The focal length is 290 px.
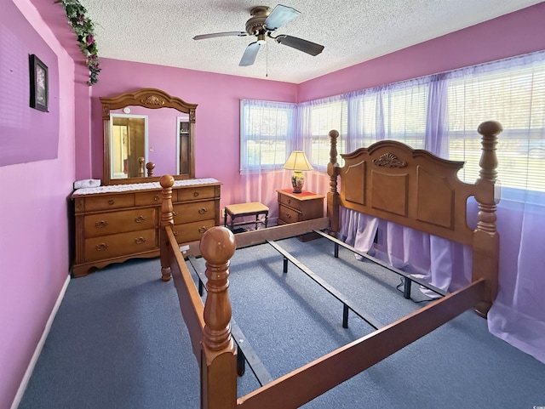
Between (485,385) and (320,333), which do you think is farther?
(320,333)

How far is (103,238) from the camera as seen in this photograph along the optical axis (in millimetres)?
3057

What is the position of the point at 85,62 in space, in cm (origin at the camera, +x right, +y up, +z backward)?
(-202, 154, -316)

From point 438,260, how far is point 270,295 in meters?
1.59

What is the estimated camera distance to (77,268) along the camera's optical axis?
9.61 feet

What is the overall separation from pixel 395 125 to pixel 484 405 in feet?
8.26

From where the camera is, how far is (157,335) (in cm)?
208

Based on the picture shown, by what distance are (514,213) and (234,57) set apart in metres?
3.16

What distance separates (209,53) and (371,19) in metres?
1.79

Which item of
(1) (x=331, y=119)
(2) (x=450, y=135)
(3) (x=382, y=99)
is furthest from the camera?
(1) (x=331, y=119)

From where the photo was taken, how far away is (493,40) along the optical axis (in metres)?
2.34

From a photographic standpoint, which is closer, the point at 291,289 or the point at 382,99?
the point at 291,289

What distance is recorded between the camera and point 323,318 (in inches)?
89.8

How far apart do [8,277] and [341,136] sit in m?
3.56

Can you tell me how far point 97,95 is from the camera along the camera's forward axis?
345 cm

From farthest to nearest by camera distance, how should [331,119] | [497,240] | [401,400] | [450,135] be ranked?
1. [331,119]
2. [450,135]
3. [497,240]
4. [401,400]

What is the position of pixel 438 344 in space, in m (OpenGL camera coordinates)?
(1.14, -0.96, -2.00)

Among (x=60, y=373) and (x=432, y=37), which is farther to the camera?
(x=432, y=37)

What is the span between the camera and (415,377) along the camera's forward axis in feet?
5.63

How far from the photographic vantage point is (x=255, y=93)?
449 cm

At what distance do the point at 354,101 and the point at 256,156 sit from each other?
5.48 ft

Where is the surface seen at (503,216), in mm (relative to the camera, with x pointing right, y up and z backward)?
(1834, -95, -2320)

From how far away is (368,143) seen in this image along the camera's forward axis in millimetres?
3529
